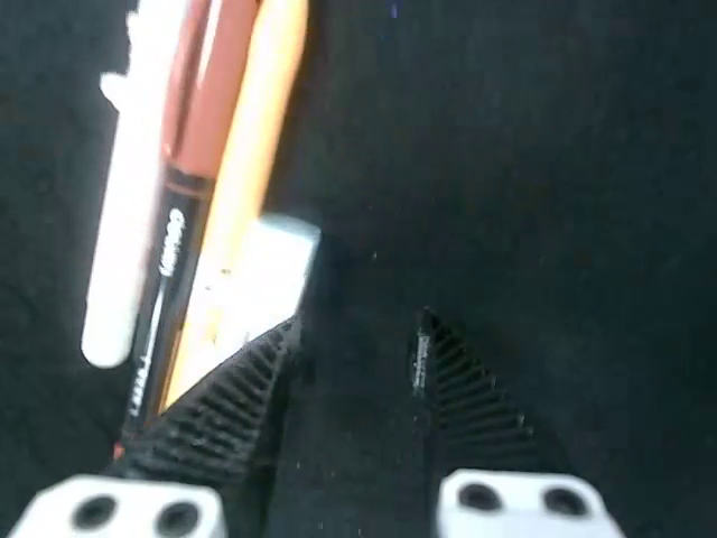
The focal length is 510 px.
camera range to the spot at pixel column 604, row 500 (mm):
149
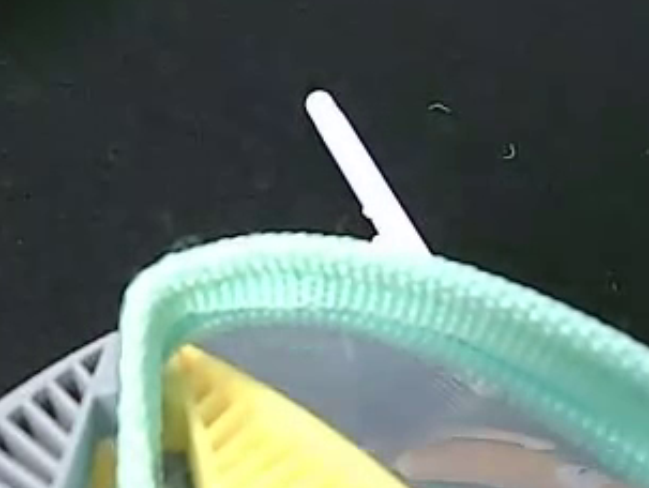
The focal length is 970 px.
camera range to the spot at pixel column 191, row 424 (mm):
115
